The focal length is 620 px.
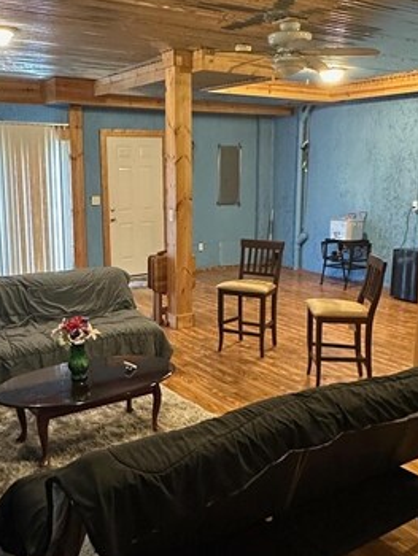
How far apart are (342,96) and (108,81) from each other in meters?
3.07

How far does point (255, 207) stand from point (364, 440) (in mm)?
7939

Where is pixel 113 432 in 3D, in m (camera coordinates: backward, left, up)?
(-3.83, 0.60, -0.97)

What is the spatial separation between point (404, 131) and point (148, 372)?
567cm

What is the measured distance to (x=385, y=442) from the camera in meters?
2.32

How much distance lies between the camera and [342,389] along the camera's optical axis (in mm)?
2131

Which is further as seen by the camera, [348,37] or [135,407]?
[348,37]

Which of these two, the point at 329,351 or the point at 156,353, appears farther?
the point at 329,351

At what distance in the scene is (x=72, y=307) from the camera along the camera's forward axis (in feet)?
16.6

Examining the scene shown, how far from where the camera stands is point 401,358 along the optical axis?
5378 millimetres

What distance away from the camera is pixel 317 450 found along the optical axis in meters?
2.02

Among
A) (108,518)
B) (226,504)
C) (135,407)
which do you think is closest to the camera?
(108,518)

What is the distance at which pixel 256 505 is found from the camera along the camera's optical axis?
205cm

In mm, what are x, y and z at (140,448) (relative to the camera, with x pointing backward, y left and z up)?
(-1746, 196, -487)

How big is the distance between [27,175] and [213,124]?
9.73 ft

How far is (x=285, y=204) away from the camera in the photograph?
32.3ft

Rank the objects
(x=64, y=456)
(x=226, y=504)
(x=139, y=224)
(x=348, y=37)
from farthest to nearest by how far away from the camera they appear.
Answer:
(x=139, y=224) > (x=348, y=37) > (x=64, y=456) > (x=226, y=504)

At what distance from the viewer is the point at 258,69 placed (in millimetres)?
6110

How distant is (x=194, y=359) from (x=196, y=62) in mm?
2753

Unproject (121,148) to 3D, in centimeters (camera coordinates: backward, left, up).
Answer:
(-843, 121, 177)

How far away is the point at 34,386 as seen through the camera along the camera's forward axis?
3.52 meters

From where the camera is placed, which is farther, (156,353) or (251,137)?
(251,137)

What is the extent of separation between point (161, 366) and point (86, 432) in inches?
24.6
